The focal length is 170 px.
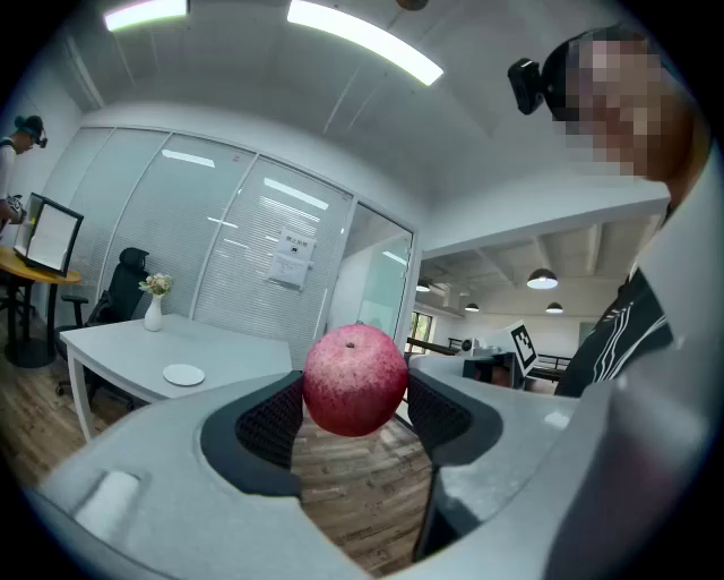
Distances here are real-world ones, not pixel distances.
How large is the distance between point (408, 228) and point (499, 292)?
4.96 metres

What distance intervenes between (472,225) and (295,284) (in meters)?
2.04

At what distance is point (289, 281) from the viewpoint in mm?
1450

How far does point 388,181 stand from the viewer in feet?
6.80

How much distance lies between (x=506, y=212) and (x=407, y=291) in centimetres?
144.8

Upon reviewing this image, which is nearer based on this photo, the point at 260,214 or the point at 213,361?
the point at 213,361

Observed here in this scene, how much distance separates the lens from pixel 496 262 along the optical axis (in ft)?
12.62

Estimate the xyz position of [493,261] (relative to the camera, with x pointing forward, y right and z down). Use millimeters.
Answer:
(3820, 3513, -719)

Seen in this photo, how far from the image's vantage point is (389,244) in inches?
82.72

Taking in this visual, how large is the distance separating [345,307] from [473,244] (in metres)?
1.65

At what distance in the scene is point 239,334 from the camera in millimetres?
1160

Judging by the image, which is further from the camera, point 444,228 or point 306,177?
point 444,228

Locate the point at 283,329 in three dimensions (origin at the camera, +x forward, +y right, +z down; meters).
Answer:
(1.406, -0.680, 0.359)

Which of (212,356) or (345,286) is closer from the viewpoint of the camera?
(212,356)

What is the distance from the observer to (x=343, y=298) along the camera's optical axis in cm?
176.4

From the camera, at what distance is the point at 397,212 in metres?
2.09

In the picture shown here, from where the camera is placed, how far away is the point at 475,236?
1660 millimetres

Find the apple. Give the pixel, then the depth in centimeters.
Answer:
(355,381), 8.3 centimeters
